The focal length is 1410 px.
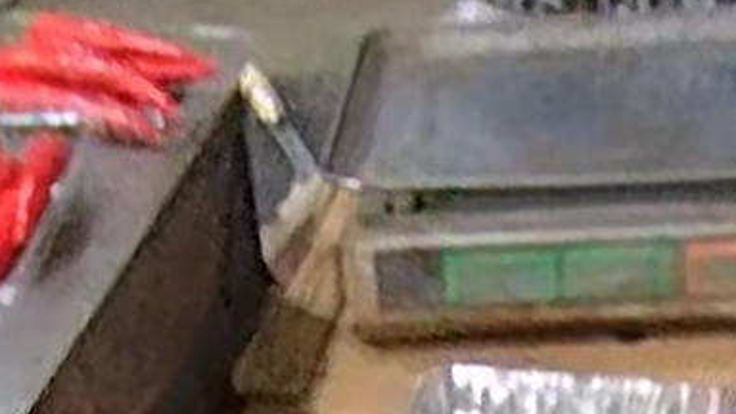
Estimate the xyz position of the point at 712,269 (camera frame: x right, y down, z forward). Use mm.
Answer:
(195, 36, 811)

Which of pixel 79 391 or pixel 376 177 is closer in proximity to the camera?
pixel 79 391

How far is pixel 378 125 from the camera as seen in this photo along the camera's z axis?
90.8 centimetres

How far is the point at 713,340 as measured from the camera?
0.825m

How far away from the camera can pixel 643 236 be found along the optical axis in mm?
817

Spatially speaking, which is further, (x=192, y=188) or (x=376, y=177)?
(x=376, y=177)

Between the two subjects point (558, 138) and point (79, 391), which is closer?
point (79, 391)

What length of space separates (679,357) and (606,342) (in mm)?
42

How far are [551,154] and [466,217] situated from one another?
0.062m

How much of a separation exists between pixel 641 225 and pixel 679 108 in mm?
101

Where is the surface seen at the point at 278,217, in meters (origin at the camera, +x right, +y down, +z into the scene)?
(-0.062, 0.007, 0.982)

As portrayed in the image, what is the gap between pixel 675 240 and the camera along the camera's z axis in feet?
2.671

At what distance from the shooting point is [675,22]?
99.4 centimetres

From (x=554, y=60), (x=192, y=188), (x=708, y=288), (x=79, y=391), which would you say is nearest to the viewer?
(x=79, y=391)

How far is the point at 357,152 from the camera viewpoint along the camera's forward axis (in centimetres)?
87.3

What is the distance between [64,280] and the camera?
2.100 ft

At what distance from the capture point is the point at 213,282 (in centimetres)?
78.0

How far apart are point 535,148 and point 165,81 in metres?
0.225

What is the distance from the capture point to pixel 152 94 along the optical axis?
0.765m

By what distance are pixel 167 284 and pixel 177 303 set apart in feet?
0.072

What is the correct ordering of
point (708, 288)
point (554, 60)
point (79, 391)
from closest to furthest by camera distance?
point (79, 391) → point (708, 288) → point (554, 60)

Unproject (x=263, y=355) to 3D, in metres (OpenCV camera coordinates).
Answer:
(-0.063, 0.089, 0.842)

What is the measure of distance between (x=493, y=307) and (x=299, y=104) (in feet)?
1.262
